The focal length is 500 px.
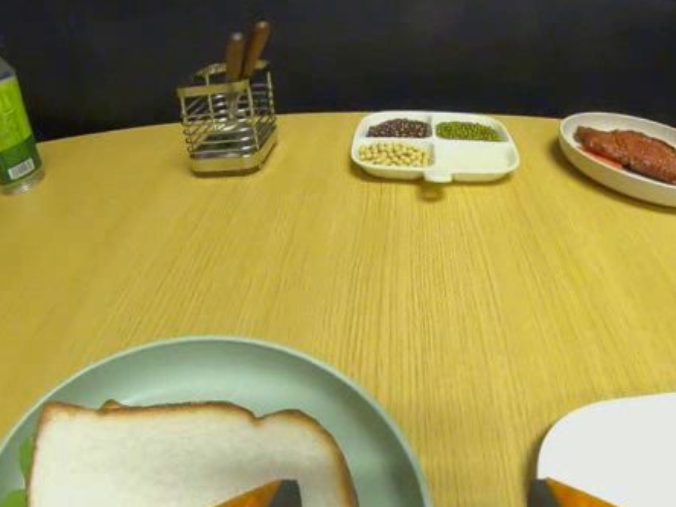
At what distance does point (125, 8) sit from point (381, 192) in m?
0.487

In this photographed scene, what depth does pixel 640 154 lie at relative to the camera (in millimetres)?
434

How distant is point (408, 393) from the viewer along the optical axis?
0.797 feet

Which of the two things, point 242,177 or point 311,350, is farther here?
point 242,177

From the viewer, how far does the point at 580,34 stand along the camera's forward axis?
0.561 meters

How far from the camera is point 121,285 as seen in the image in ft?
1.105

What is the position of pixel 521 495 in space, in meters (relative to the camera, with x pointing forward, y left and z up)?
(0.184, -0.078, -0.122)

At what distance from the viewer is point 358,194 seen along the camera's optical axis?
16.81 inches

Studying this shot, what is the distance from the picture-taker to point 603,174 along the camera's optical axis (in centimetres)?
40.9

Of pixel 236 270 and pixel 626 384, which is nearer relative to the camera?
pixel 626 384

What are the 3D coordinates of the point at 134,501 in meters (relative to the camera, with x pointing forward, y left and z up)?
(0.158, 0.083, -0.104)

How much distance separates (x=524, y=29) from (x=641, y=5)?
186mm

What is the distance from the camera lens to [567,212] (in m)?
0.388

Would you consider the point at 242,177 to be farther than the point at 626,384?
Yes

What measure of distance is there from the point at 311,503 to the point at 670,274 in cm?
30.7

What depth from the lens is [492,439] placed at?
0.700ft

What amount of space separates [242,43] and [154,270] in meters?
0.212

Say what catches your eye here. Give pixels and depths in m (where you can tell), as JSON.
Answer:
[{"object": "pale green plate", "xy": [385, 445], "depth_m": 0.193}, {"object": "wire utensil holder", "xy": [229, 117]}, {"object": "green bottle", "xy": [2, 117]}]
